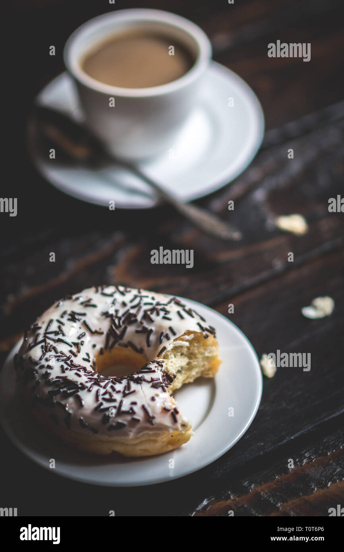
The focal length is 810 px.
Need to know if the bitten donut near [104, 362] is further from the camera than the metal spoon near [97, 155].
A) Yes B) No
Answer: B
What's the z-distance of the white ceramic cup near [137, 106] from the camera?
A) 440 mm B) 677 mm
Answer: A
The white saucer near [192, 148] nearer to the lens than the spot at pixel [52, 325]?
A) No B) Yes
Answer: A
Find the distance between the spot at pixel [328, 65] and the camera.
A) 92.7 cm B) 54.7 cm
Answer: B
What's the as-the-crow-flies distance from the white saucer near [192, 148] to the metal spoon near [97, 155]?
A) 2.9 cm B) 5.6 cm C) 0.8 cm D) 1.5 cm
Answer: B
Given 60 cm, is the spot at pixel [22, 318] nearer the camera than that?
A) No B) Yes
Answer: B
